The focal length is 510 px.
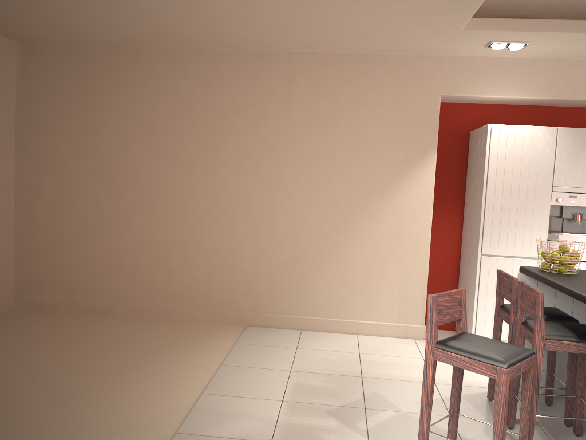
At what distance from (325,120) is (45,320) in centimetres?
370

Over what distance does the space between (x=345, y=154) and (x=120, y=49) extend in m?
2.73

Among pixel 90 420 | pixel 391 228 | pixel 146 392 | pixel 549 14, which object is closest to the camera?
pixel 90 420

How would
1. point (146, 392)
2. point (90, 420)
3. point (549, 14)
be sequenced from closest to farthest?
point (90, 420) < point (146, 392) < point (549, 14)

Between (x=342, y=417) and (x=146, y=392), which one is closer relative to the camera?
(x=342, y=417)

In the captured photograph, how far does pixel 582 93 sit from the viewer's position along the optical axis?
16.9 ft

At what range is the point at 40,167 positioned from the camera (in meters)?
5.74

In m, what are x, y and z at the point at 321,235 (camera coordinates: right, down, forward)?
(0.31, 0.20, 5.49)

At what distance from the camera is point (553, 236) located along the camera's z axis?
16.2ft

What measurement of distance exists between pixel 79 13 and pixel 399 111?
3206 mm

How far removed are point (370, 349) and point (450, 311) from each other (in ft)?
7.24

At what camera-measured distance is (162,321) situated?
566cm

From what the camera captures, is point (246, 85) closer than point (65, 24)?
No

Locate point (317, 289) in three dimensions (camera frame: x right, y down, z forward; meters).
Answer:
(0.27, 0.78, 5.53)

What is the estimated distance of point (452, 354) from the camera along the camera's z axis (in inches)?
107

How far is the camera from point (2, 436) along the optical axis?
308cm

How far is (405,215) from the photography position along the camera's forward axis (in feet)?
17.7

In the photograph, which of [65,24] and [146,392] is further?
[65,24]

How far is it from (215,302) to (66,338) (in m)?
1.54

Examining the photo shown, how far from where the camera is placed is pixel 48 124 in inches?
225

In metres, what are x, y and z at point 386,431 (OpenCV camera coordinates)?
(0.62, 1.41, 3.36)

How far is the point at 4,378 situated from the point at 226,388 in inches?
67.5

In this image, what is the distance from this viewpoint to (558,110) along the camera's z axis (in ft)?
18.3
